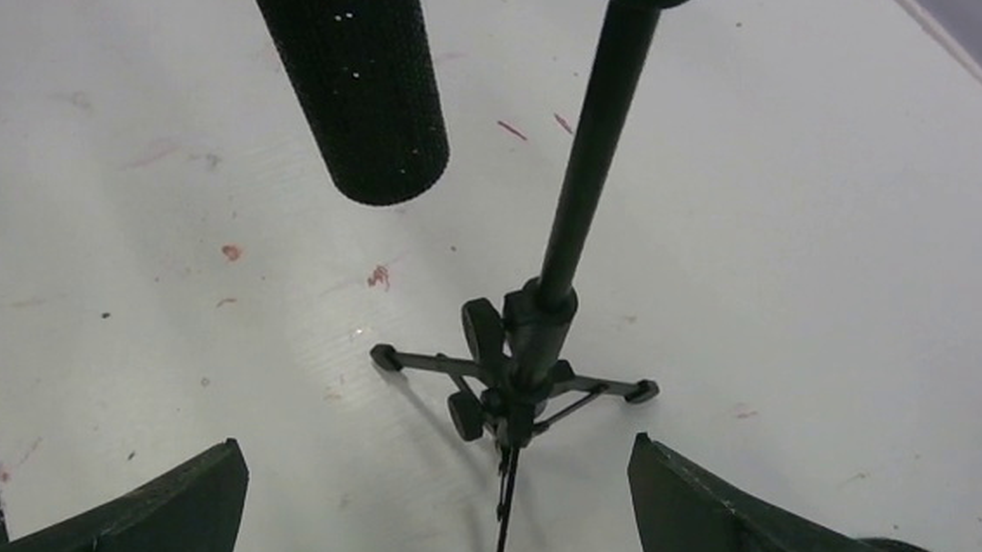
The stand near <515, 345> left of the gripper? Return JSON.

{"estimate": false}

Would moving the gripper 20cm in its pointing direction leave it still before the stand near <515, 345>? Return JSON.

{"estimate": false}

